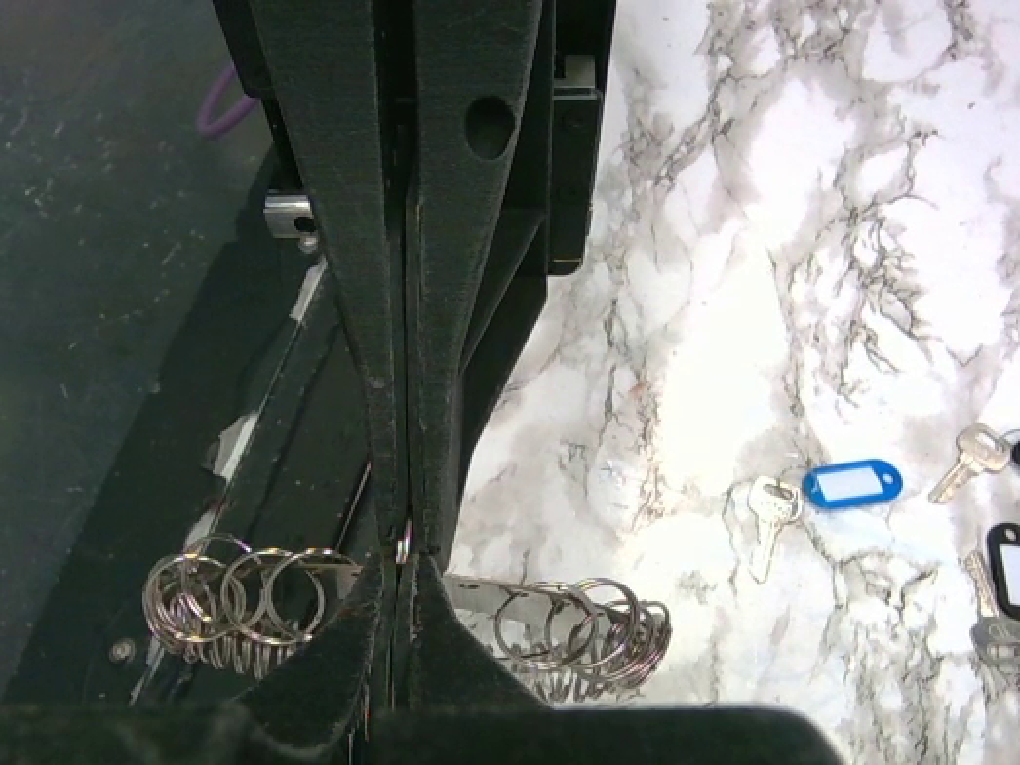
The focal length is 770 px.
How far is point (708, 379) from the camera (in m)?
0.400
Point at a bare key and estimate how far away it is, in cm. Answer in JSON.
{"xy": [981, 449], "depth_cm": 38.1}
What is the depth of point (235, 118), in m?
0.471
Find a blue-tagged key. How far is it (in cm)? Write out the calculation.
Location: (851, 483)
Endpoints: (804, 491), (899, 478)
Apparent size = √((899 − 804)² + (491 − 478)²) = 96 px
Physical size ≈ 4.9 cm
Depth = focal length × physical size / apparent size = 770 × 4.9 / 96 = 39.3 cm
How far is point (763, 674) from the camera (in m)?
0.347
